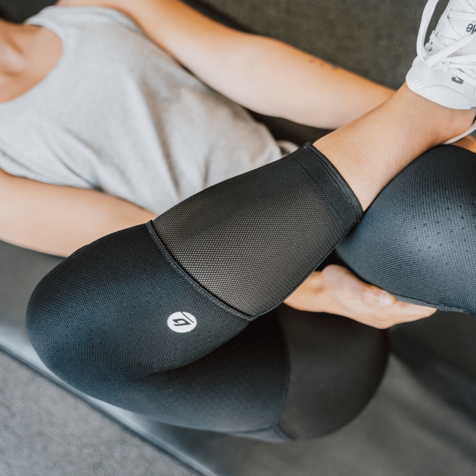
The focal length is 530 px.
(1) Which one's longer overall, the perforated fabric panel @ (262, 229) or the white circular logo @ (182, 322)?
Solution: Looks like the perforated fabric panel.
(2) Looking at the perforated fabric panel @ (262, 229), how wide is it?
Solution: It's about 12.3 cm across.
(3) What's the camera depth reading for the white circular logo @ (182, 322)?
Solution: Estimated at 50.7 cm.
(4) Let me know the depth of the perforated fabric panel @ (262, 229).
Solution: That's 50.3 cm.
